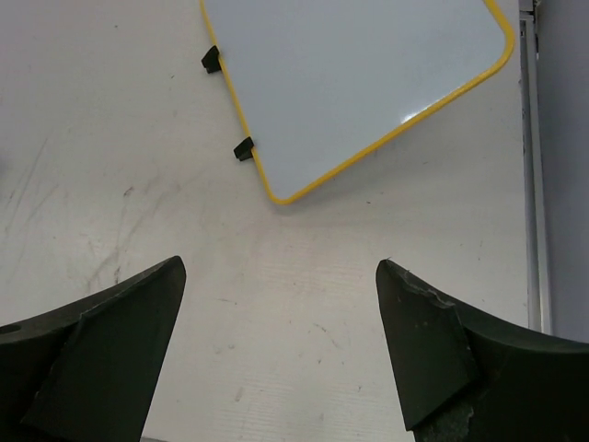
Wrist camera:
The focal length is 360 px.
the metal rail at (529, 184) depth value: 0.464 meters
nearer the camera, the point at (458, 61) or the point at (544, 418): The point at (544, 418)
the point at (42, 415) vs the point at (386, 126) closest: The point at (42, 415)
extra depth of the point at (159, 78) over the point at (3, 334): 0.438 meters
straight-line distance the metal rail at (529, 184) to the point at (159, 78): 0.524 meters
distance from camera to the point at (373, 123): 0.348 meters
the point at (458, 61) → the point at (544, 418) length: 0.317 meters
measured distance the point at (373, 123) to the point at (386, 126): 0.015 meters
